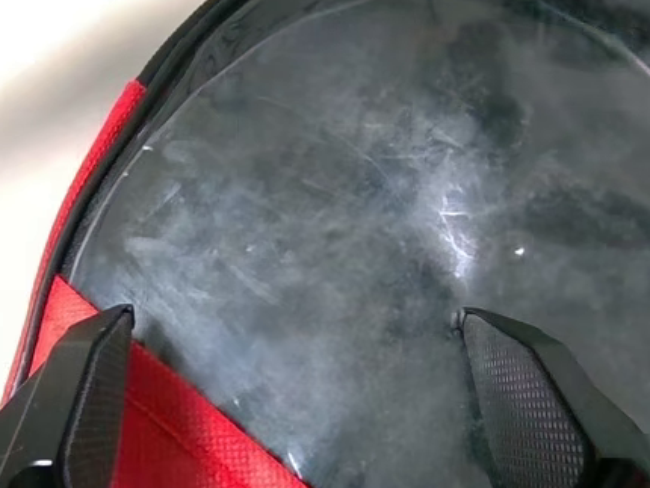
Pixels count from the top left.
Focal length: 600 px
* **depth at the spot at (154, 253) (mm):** 140
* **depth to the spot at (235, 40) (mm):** 156
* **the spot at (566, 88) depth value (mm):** 160
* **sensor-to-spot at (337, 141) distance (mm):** 151
